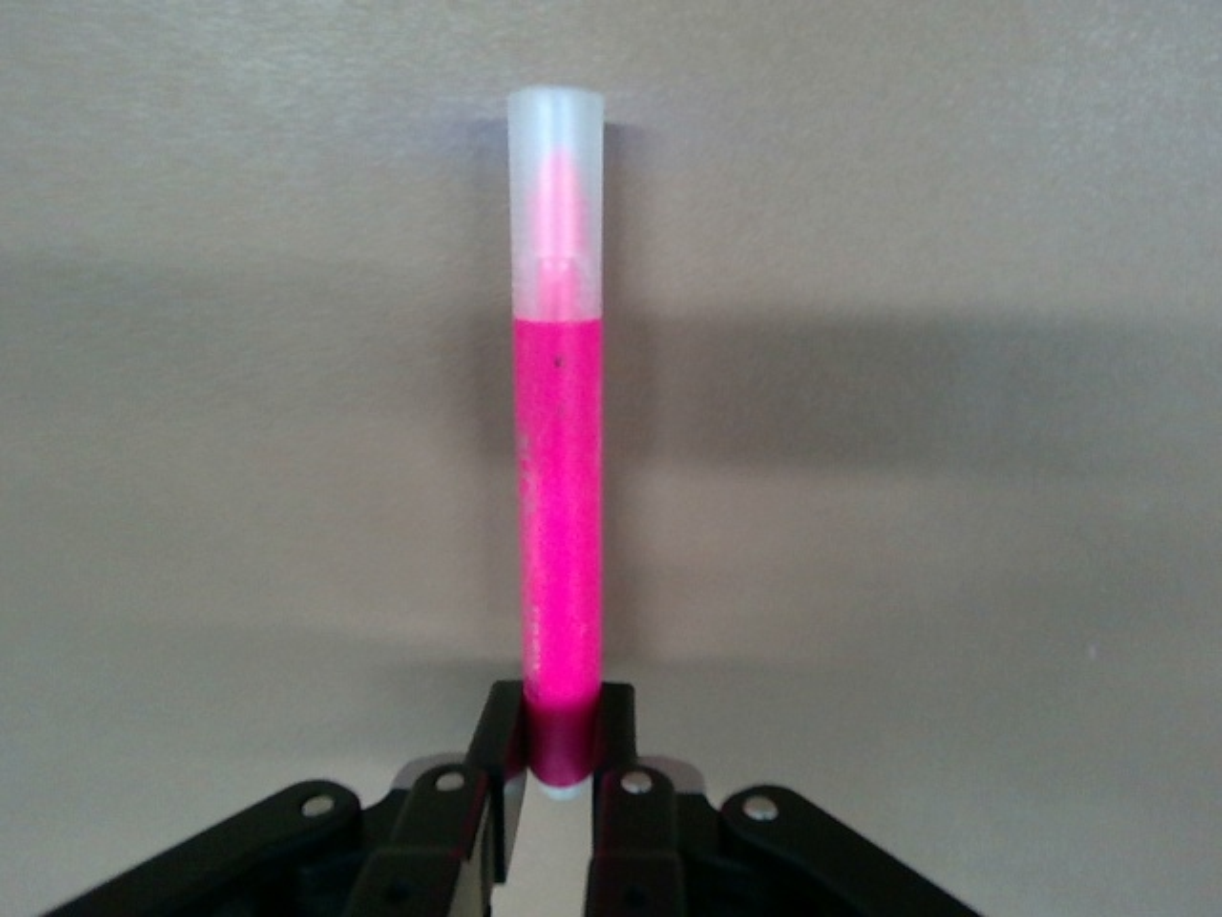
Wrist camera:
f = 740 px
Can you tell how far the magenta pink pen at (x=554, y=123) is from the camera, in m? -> Close to 0.108 m.
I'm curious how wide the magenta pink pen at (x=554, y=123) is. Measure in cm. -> I'd say 1.4 cm.
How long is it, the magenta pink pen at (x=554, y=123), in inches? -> I make the magenta pink pen at (x=554, y=123) about 4.9 in.
